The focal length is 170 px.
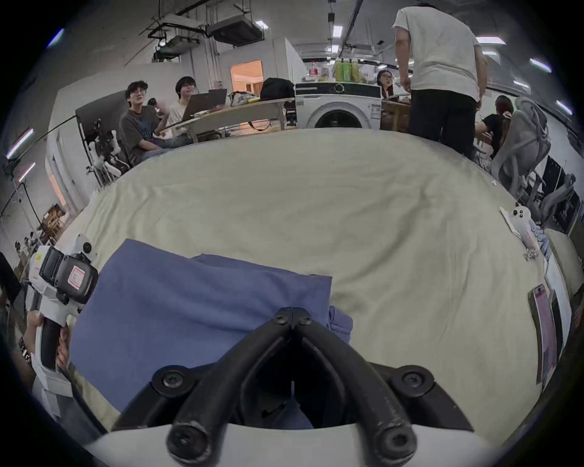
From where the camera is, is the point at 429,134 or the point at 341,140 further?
the point at 429,134

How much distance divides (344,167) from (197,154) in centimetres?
57.8

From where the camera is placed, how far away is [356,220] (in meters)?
0.208

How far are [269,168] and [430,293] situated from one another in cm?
35.3

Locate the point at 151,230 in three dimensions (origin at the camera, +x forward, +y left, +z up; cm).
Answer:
(23.8, 24.7, 0.7)

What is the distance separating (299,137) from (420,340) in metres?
0.659

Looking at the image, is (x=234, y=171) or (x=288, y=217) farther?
(x=234, y=171)

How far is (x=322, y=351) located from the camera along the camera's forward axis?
6.3cm

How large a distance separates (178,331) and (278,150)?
0.481 meters

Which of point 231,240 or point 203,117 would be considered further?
point 203,117

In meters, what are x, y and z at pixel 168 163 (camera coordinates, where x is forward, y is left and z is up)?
(0.589, 0.535, 0.308)

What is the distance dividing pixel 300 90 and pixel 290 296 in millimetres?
1241

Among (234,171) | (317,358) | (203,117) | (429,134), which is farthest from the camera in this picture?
(203,117)

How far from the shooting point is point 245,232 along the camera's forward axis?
0.695 feet

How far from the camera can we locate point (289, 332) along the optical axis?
8.0cm

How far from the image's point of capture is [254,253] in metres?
0.185

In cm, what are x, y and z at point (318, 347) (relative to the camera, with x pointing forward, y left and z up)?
(6.6, -1.2, -5.0)

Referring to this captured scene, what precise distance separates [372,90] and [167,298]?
135.2 cm

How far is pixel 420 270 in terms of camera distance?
0.145 m

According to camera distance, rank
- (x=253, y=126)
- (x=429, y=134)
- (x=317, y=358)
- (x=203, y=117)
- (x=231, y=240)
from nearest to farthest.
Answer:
(x=317, y=358), (x=231, y=240), (x=429, y=134), (x=203, y=117), (x=253, y=126)

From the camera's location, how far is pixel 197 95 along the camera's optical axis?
0.817 m

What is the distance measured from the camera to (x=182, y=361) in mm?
102

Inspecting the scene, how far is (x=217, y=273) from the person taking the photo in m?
0.138
